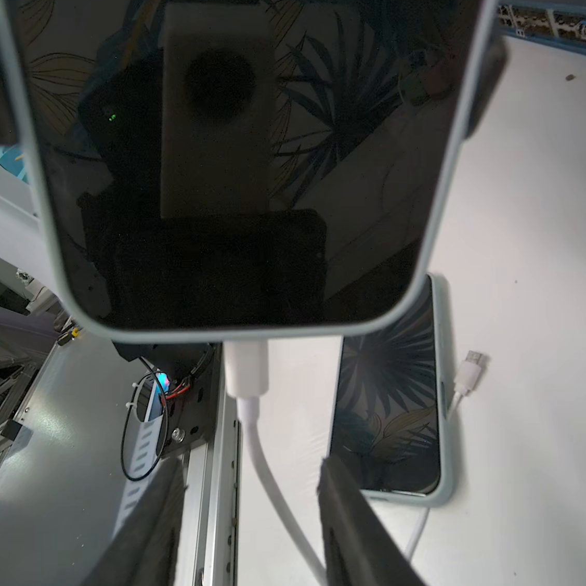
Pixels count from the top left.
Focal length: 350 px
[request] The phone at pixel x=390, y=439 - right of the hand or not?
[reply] yes
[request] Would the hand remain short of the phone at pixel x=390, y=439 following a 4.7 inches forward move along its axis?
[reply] no
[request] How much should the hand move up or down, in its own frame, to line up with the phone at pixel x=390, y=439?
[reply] 3.5 inches down
